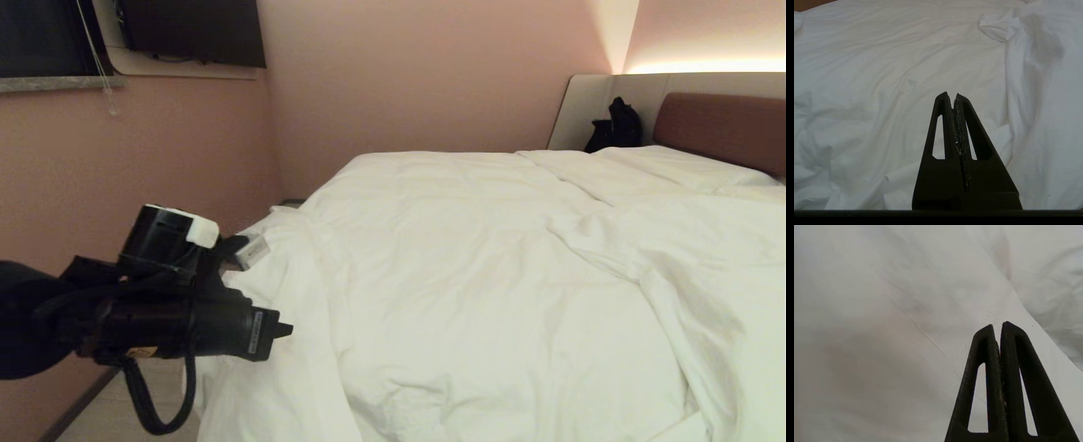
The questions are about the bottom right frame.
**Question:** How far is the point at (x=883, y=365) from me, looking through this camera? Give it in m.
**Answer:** That's 0.190m.

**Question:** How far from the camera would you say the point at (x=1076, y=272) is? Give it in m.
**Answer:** 0.289m or so.

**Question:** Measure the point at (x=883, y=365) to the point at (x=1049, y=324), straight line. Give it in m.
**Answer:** About 0.201m apart.

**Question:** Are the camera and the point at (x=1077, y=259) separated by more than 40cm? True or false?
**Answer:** false

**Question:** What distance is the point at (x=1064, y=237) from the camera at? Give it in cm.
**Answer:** Maybe 27.3cm.

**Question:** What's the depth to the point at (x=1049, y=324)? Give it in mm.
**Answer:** Looks like 324mm.

